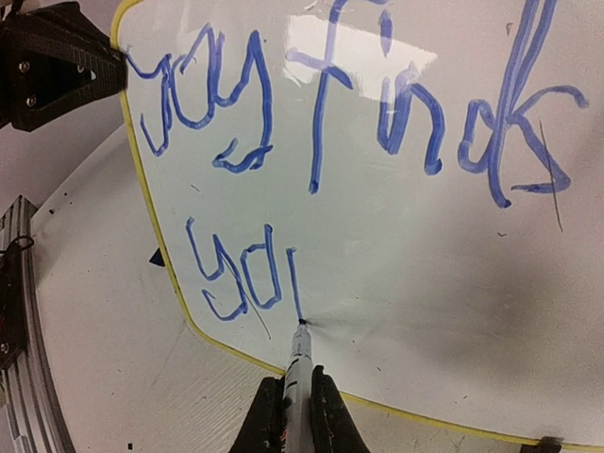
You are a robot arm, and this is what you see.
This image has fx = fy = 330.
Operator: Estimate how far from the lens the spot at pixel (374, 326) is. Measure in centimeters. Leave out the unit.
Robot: 13.2
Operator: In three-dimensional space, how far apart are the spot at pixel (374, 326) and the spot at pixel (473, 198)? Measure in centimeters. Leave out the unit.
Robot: 7.0
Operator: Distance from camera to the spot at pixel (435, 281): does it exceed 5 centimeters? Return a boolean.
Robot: true
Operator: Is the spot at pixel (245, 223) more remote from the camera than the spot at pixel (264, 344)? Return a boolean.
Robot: false
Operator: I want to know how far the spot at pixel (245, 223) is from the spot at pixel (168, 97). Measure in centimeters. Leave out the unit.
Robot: 6.6
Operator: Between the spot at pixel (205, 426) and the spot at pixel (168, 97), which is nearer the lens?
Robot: spot at pixel (168, 97)
